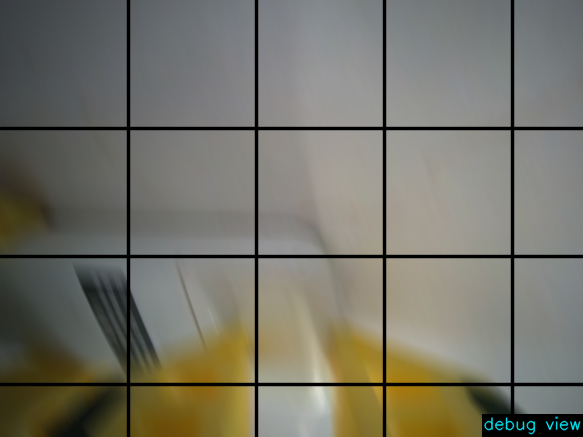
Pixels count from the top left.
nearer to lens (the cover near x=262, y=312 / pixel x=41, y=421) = The cover near x=262, y=312.
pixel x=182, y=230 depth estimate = 3.8 inches.
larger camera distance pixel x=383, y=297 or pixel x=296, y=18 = Pixel x=383, y=297.
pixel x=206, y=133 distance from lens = 3.3 inches.
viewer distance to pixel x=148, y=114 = 3.4 inches.
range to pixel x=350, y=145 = 2.9 inches.
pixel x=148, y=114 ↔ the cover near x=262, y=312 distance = 2.2 inches.
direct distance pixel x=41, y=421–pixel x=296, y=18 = 5.2 inches.
